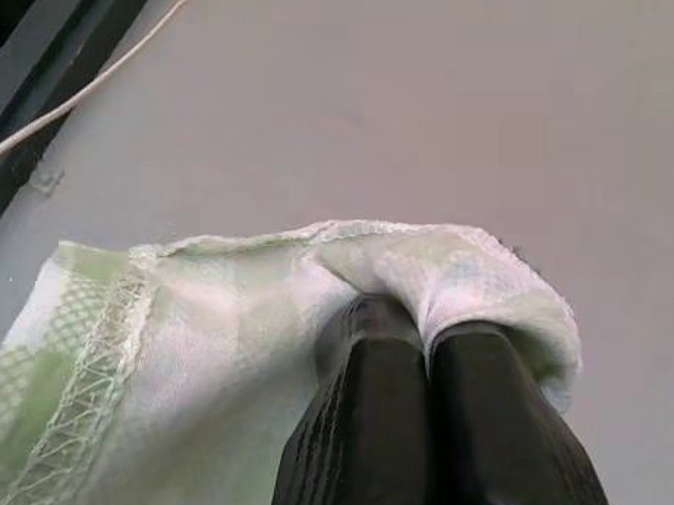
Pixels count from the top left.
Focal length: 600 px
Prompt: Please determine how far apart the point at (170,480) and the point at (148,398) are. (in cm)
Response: Around 1.3 centimetres.

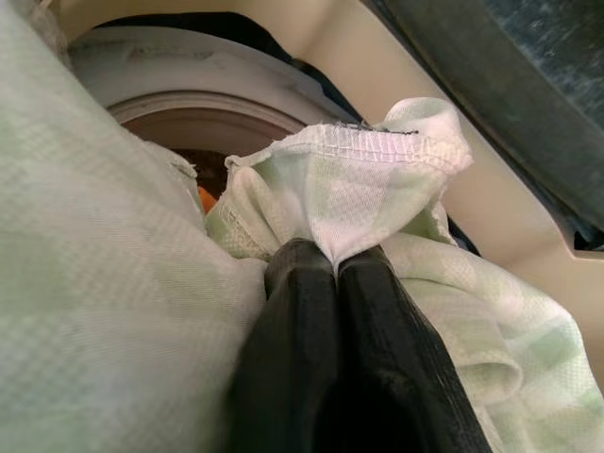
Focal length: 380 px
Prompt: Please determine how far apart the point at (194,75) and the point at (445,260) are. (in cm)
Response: Around 30.1 centimetres.

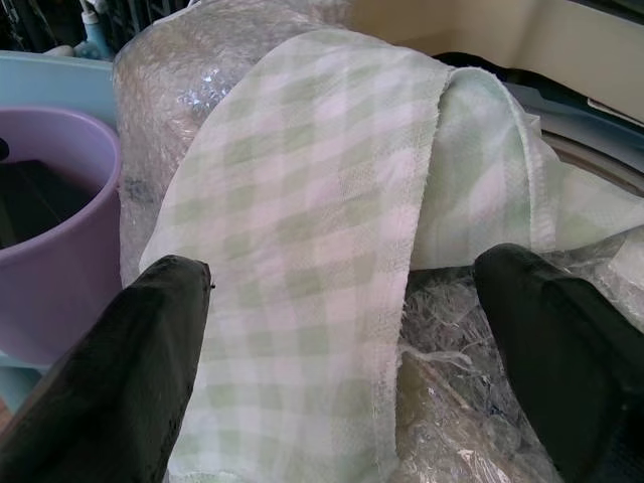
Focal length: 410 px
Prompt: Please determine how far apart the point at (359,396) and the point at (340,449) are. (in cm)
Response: Around 1.5 centimetres.

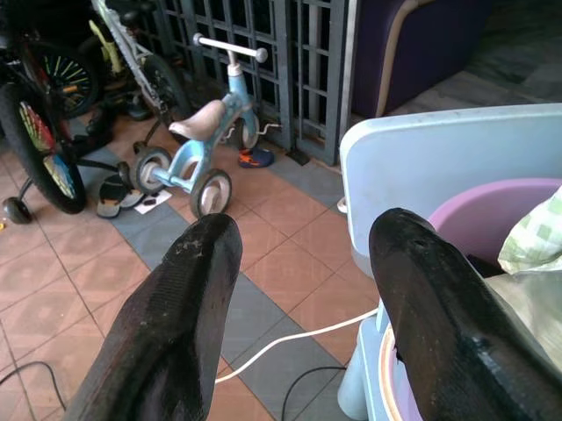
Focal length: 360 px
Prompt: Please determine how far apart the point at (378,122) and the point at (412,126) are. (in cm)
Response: Around 3.6 centimetres.

